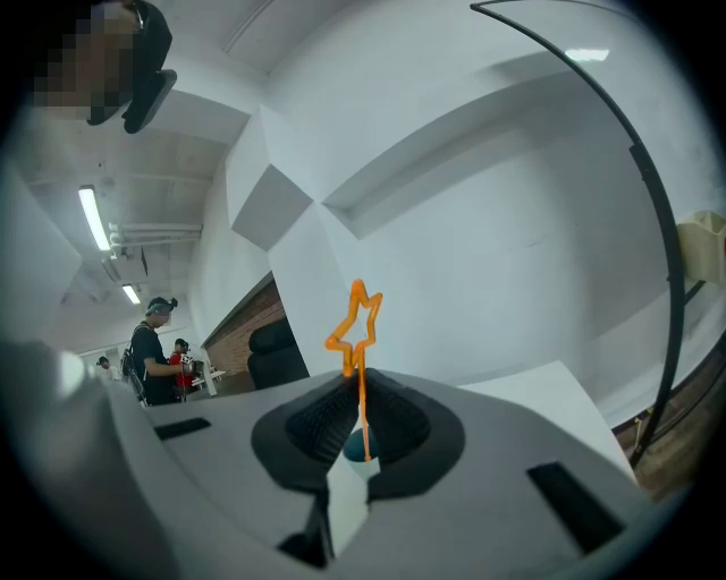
For this image, determine the depth of the spot at pixel x=212, y=348.
A. 107.6 inches B. 225.4 inches
A
How much distance separates the camera from the spot at pixel x=444, y=228?
A. 14.6 inches B. 20.9 inches
B
How far from the spot at pixel x=344, y=184 is the spot at pixel x=285, y=249?
A. 14.6 inches B. 9.8 inches
A
Give the 3D distance separating the spot at pixel x=398, y=300 and the spot at pixel x=212, y=348.
A. 95.3 inches B. 157.3 inches
B
How far is the spot at pixel x=331, y=297 from where the picture was taken?
A. 23.0 inches B. 40.9 inches
A
Find the depth of the spot at pixel x=398, y=300.
A. 5.8 inches B. 2.8 inches C. 12.3 inches D. 25.7 inches
D
